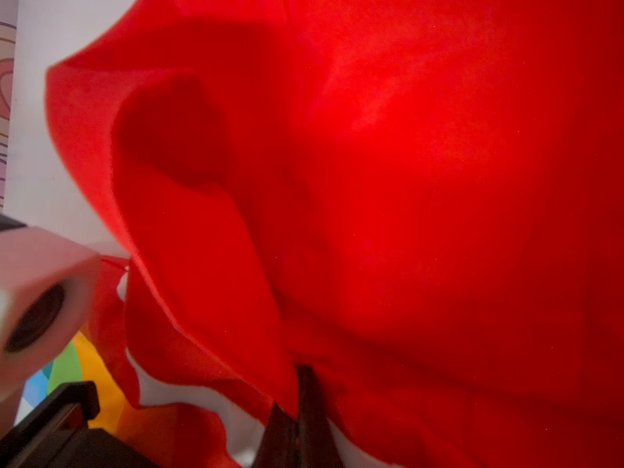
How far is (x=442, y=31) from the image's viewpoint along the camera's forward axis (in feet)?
0.206

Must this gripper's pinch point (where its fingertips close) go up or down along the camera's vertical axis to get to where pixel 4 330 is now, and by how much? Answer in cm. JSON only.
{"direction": "up", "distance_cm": 3.0}

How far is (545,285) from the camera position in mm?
66

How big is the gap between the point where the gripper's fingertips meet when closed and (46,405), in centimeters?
11.6

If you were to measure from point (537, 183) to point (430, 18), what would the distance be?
0.044m

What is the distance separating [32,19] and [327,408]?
0.557 m

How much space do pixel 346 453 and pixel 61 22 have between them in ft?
1.418

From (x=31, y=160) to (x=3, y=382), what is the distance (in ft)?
1.287

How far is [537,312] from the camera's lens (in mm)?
68

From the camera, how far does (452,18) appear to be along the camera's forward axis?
0.062m

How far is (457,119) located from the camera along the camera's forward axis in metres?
0.065

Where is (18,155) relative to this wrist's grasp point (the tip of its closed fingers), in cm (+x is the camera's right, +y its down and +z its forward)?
(-40.9, -15.4, 25.5)

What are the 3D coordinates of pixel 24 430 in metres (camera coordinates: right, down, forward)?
(-0.112, 0.071, 0.097)

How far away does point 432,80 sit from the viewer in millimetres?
65

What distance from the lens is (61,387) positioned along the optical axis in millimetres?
123

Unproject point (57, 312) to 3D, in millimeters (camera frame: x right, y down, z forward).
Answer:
(-72, 21, 71)

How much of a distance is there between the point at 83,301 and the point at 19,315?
0.021 metres

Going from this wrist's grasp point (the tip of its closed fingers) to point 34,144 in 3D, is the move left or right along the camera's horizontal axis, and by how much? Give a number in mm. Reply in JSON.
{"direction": "left", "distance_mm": 337}

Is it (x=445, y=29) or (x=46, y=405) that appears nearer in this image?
(x=445, y=29)

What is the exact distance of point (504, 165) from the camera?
0.064 metres

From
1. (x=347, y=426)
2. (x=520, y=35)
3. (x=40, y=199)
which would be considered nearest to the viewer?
(x=520, y=35)

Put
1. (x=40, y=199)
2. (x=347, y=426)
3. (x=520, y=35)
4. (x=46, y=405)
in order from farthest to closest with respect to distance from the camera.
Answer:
(x=40, y=199)
(x=46, y=405)
(x=347, y=426)
(x=520, y=35)

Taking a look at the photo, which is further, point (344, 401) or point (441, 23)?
point (344, 401)

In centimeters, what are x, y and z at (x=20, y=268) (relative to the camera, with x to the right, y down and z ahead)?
(-7.0, 0.8, 6.0)

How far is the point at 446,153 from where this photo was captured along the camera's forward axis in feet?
0.218

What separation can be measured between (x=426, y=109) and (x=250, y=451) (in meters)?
0.125

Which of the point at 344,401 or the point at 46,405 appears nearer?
the point at 344,401
